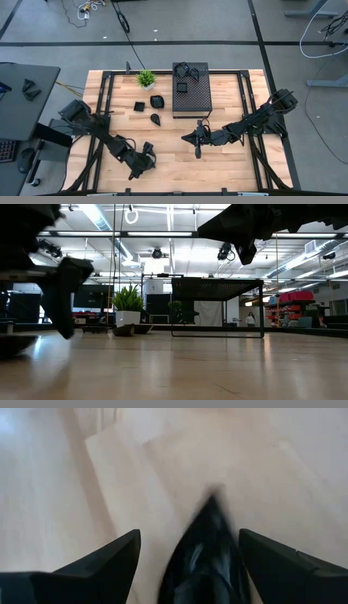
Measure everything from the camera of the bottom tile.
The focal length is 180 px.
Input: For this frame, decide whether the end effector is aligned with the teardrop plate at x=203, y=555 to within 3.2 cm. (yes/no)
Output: yes
